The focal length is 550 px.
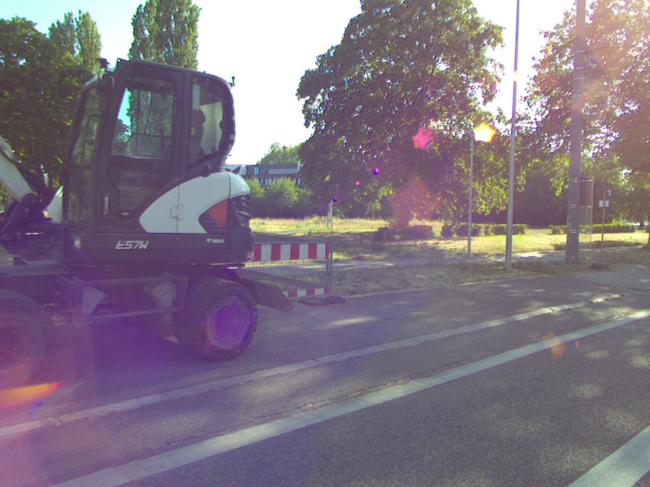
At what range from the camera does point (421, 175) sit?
1115 inches

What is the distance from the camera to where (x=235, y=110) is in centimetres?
560

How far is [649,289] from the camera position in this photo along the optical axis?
13.7m

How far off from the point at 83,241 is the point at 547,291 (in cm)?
1005

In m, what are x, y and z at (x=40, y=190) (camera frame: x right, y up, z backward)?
(-2.89, 0.52, -5.38)

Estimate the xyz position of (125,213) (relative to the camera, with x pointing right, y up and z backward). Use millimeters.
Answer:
(-1864, 271, -4995)

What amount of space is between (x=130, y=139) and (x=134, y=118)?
23cm

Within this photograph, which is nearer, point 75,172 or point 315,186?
point 75,172

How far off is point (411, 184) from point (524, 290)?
1640 centimetres

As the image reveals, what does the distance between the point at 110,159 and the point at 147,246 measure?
2.81 feet

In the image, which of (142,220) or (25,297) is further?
(142,220)

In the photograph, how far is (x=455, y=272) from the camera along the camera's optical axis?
47.6ft

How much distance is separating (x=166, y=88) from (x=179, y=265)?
193cm

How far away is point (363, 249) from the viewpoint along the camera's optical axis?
1988 centimetres

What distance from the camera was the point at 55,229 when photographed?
17.4 feet

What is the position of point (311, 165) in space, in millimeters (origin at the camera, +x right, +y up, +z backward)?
(-916, 4720, -34652)

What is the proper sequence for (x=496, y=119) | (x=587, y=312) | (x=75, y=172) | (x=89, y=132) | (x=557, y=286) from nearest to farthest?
1. (x=89, y=132)
2. (x=75, y=172)
3. (x=587, y=312)
4. (x=557, y=286)
5. (x=496, y=119)

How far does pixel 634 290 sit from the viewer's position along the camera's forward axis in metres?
13.2

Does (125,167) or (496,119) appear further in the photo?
(496,119)

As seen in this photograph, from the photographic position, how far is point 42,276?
500cm

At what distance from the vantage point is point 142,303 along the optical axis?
612cm

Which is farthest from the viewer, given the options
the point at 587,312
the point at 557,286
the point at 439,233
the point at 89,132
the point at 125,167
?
the point at 439,233

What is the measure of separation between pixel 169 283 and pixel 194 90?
1.88 metres
